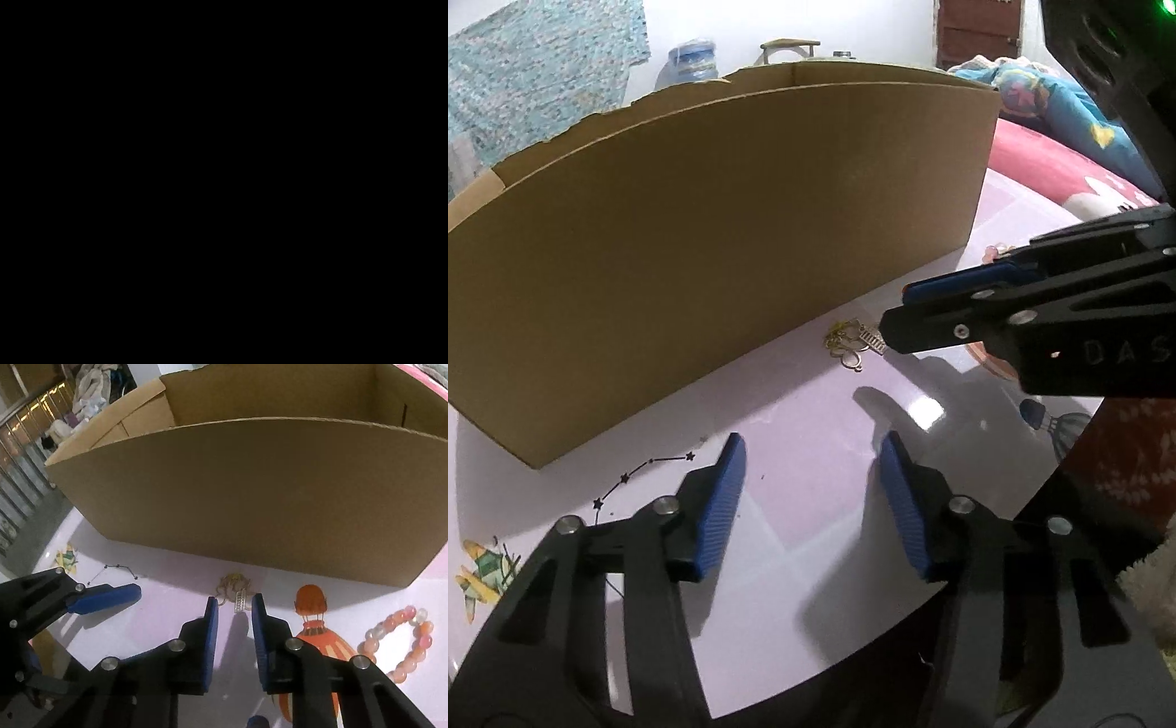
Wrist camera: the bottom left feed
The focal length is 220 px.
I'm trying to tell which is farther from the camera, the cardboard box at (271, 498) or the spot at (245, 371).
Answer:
spot at (245, 371)
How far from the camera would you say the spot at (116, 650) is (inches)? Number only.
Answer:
5.9
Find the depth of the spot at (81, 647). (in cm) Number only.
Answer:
15.9
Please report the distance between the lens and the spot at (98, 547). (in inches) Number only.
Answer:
8.9
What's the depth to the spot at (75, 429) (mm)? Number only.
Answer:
1140
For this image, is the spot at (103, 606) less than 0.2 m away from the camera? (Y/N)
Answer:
Y.
